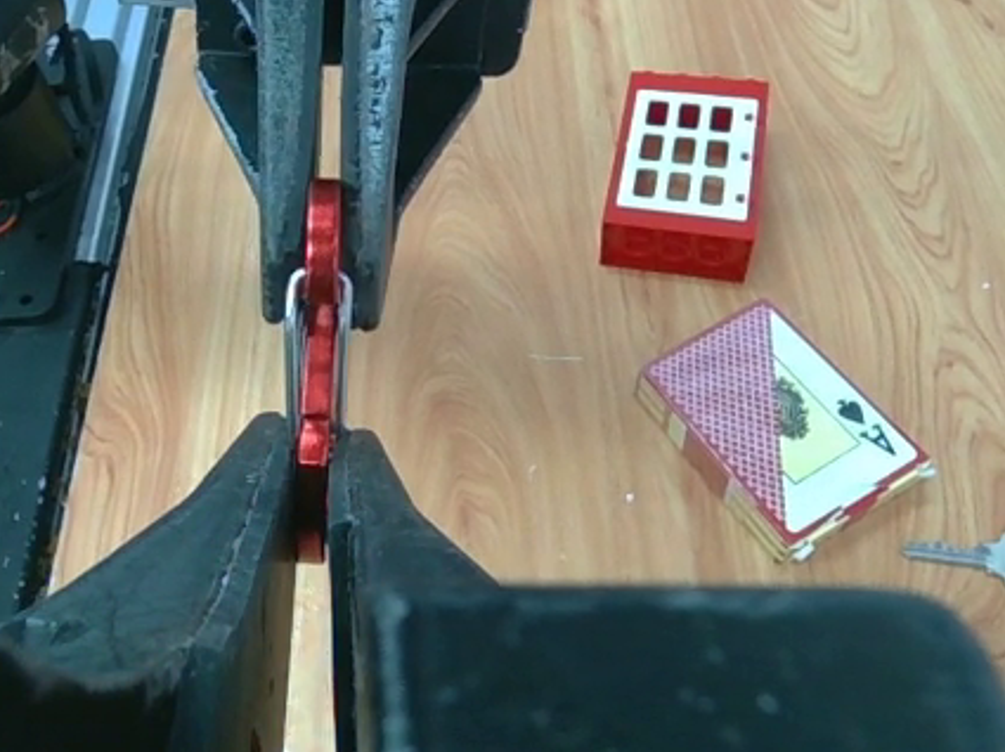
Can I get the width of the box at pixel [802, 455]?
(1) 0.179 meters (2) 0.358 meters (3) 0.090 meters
3

